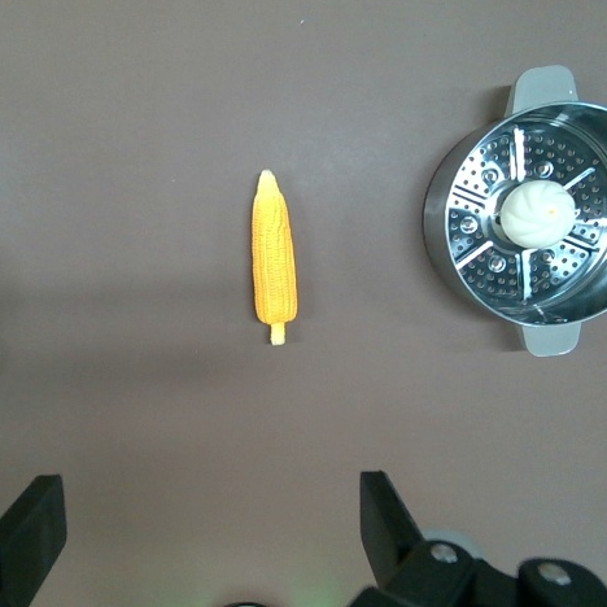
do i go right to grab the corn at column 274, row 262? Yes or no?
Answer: Yes.
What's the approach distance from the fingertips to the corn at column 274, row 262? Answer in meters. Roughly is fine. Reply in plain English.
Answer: The approach-axis offset between the TCP and the corn at column 274, row 262 is 0.42 m.
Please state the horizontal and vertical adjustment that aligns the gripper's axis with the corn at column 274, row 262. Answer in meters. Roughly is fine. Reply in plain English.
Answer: In the gripper's own frame, pointing the fingers straight at the corn at column 274, row 262 calls for a shift of 0.05 m to the right and 0.05 m up.
